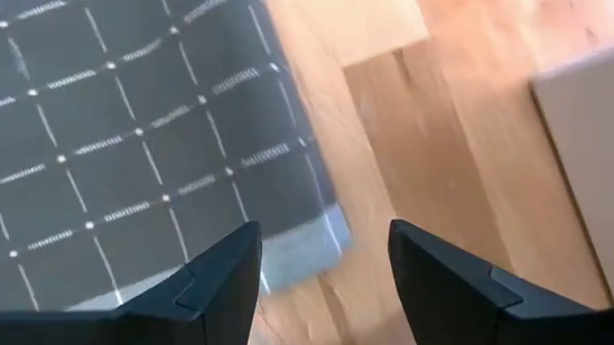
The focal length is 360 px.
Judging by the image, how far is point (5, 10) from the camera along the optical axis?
15.1cm

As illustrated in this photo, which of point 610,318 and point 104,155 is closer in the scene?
point 610,318

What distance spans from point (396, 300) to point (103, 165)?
0.144m

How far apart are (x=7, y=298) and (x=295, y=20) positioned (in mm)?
175

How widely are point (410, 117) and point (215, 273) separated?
4.92 inches

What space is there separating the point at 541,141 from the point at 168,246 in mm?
177

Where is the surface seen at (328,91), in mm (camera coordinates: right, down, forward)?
(10, -36, 163)

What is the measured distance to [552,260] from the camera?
0.563ft

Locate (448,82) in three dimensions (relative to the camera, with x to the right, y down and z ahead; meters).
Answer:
(0.065, -0.041, 0.168)

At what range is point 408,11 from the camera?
16.6 centimetres

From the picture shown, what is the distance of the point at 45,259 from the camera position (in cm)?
15.2

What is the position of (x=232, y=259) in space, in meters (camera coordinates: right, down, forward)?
(-0.016, 0.018, 0.075)

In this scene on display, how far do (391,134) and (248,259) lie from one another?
104 mm

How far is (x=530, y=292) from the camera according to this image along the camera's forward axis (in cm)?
6.4

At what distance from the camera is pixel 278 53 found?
0.526ft

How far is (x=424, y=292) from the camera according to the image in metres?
0.083

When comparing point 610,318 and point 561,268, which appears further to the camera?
point 561,268

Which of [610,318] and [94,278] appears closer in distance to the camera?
[610,318]

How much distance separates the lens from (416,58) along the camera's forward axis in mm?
166

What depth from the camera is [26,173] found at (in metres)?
0.151

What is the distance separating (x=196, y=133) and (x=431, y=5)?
0.122m
